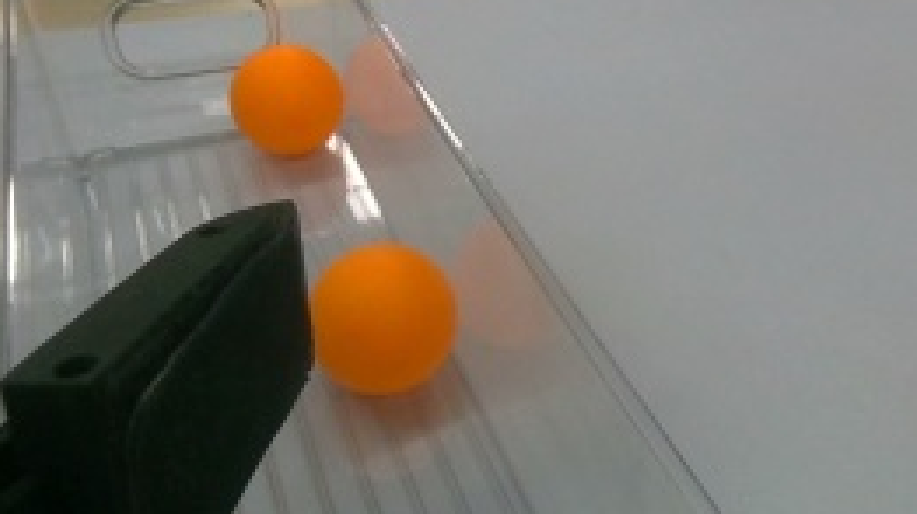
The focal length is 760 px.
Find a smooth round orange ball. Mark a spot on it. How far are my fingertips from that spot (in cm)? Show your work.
Where the fingertips would meet: at (635, 236), depth: about 11.4 cm
Smooth round orange ball: at (285, 82), depth: about 25.0 cm
Forward = object depth - fingertip depth = 25.0 - 11.4 = 13.6 cm
Right of the fingertips: about -10.4 cm
Down from the fingertips: about -4.2 cm
Total distance = sqrt(forward^2 + right^2 + down^2) = sqrt(13.6^2 + (-10.4)^2 + (-4.2)^2) = 17.6 cm
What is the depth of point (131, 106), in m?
0.299
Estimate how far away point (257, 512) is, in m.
0.186
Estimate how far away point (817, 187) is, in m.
0.321
